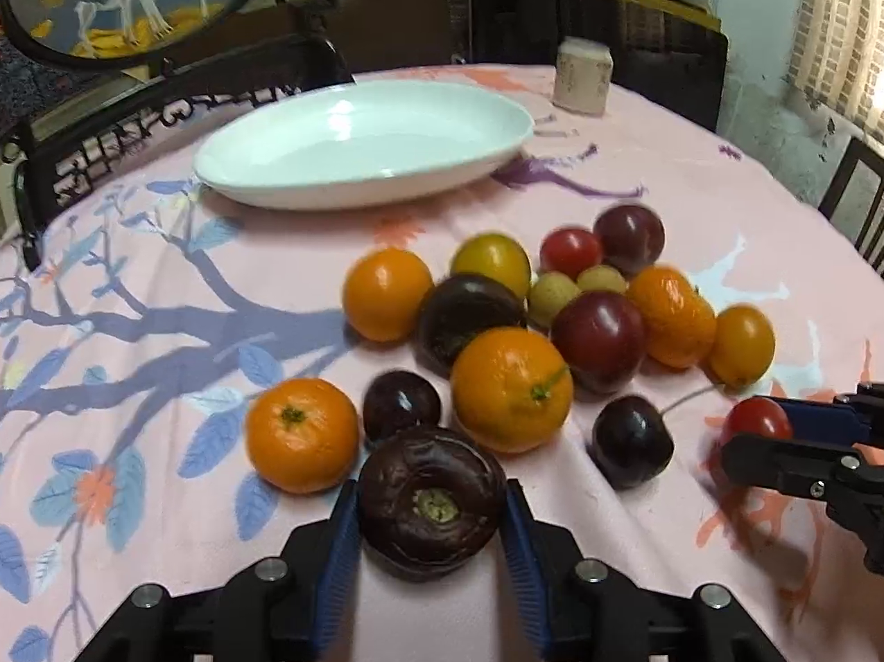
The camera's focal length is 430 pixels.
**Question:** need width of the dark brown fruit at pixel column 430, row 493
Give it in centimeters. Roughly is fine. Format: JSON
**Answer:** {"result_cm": 4}

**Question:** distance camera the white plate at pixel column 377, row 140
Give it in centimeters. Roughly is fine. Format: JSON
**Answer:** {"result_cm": 31}

